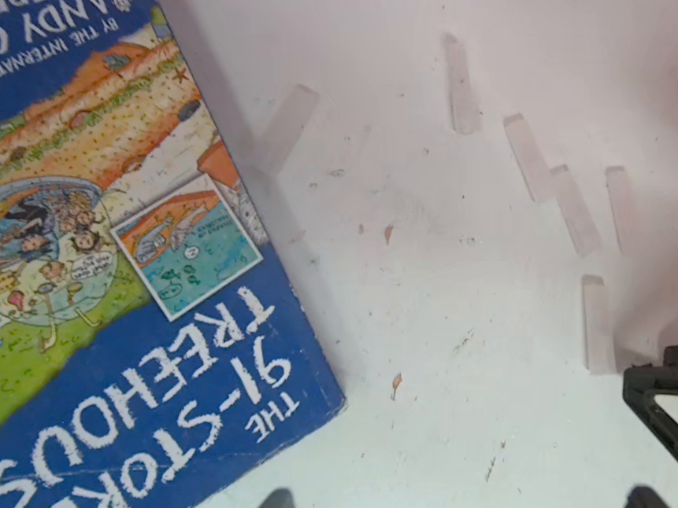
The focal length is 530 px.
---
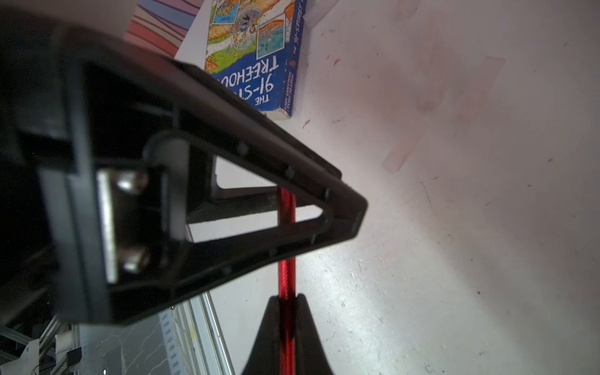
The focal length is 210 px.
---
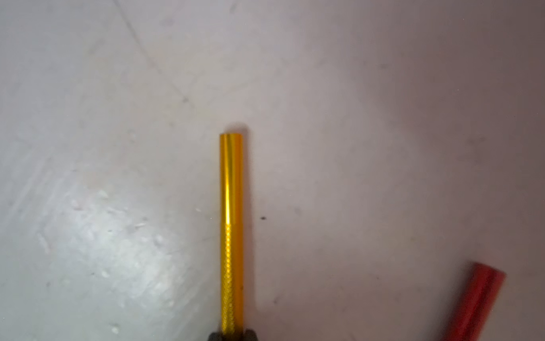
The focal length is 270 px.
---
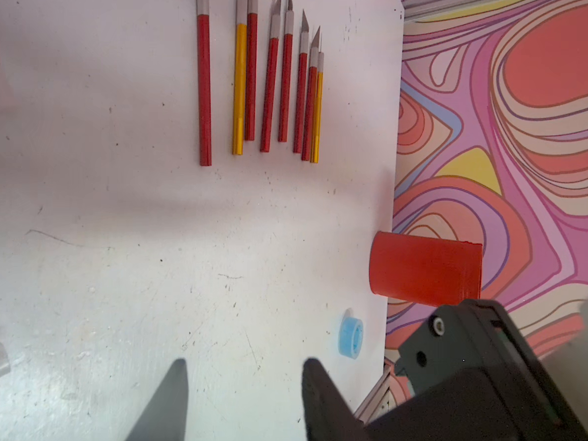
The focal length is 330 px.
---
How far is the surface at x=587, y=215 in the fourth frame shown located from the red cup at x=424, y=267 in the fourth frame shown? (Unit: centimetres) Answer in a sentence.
Measured in 3D, the distance from the surface at x=587, y=215 in the fourth frame shown to the red cup at x=424, y=267 in the fourth frame shown is 30.1 cm.
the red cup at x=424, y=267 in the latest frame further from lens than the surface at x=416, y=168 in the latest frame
No.
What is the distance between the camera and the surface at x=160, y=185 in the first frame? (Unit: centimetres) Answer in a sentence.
From the lens, the surface at x=160, y=185 in the first frame is about 21.6 cm away.
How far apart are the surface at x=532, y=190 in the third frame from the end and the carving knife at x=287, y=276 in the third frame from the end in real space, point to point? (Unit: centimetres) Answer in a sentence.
distance from the surface at x=532, y=190 in the third frame from the end to the carving knife at x=287, y=276 in the third frame from the end is roughly 16.6 cm
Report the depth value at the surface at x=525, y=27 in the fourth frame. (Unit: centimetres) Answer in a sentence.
The distance from the camera to the surface at x=525, y=27 in the fourth frame is 66.8 cm.
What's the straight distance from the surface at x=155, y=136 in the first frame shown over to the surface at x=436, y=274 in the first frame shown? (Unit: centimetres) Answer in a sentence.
The 3D distance between the surface at x=155, y=136 in the first frame shown and the surface at x=436, y=274 in the first frame shown comes to 12.5 cm.
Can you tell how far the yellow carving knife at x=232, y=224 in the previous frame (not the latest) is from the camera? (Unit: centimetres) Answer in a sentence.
The camera sees the yellow carving knife at x=232, y=224 in the previous frame (not the latest) at a depth of 8.6 cm.
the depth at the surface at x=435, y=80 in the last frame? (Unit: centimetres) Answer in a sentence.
Relative to the camera, the surface at x=435, y=80 in the last frame sits at a depth of 73.4 cm.
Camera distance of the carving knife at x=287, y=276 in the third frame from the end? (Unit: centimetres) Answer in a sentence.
The distance between the lens and the carving knife at x=287, y=276 in the third frame from the end is 9.0 cm.
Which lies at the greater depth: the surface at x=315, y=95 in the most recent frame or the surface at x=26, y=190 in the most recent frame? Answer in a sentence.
Comparing the surface at x=315, y=95 in the most recent frame with the surface at x=26, y=190 in the most recent frame, the object at greater depth is the surface at x=315, y=95 in the most recent frame.
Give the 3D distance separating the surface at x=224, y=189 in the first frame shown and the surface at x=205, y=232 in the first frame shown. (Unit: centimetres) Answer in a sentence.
The distance separating the surface at x=224, y=189 in the first frame shown and the surface at x=205, y=232 in the first frame shown is roughly 1.7 cm.
